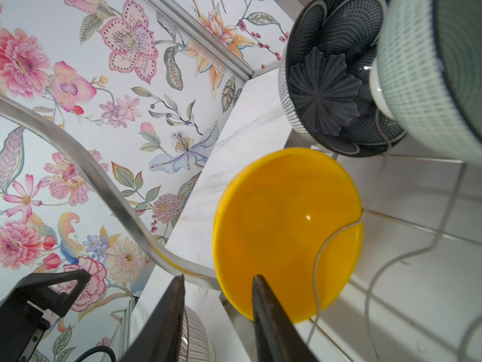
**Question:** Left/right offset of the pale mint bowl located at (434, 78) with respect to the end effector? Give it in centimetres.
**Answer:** Right: 8.1 cm

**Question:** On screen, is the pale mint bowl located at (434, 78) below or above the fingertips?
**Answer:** Above

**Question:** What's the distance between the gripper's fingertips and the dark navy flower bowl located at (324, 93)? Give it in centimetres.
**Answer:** 18.3 cm

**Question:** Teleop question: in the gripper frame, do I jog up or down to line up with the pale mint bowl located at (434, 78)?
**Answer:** Up

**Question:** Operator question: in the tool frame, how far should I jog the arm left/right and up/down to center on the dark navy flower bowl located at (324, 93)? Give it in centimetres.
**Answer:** Right: 10.5 cm and up: 6.3 cm

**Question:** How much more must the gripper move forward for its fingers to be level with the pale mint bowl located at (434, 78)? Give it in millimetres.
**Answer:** 17 mm

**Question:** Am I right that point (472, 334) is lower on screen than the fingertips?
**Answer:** Yes

